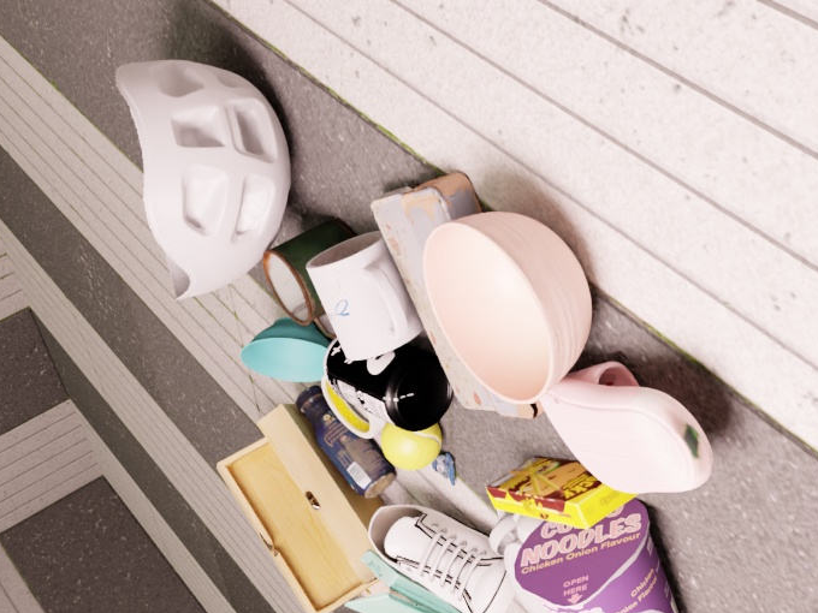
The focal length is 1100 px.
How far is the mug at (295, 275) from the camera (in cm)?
112.7
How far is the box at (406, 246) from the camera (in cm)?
96.3
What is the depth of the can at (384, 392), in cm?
112.5
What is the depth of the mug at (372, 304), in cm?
104.0
